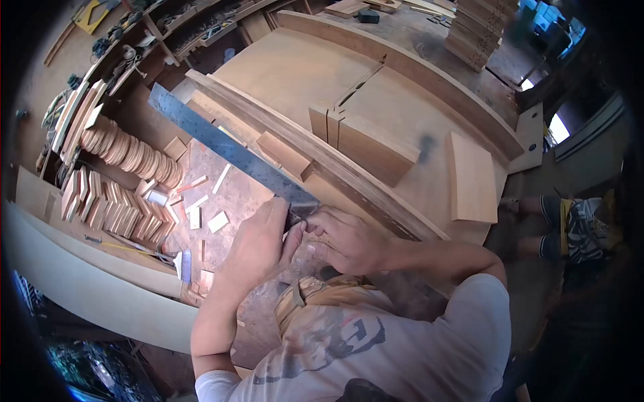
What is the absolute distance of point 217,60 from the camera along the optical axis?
1592mm

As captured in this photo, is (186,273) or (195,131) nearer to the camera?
(195,131)

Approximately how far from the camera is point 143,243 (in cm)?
120.8

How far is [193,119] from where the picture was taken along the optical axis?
0.577 ft

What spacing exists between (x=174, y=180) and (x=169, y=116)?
174.9 centimetres

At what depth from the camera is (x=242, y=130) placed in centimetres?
60.0

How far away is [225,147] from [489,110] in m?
0.779

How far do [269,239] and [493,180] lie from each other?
26.71 inches

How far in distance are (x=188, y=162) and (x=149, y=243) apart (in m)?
0.810

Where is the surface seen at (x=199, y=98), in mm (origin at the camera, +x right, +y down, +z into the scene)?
(-490, -395, 650)

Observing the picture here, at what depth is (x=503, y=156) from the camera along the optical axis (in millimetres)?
535

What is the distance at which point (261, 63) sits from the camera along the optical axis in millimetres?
688

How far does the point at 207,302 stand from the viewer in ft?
0.805

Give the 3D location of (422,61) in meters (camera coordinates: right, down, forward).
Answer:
(0.350, -0.472, 0.541)

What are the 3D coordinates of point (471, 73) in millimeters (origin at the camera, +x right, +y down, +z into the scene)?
(862, -714, 796)

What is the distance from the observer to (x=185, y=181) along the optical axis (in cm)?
155.5

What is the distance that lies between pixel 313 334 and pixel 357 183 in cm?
30.8

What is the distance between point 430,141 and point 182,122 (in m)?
0.641

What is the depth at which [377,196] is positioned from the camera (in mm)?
423
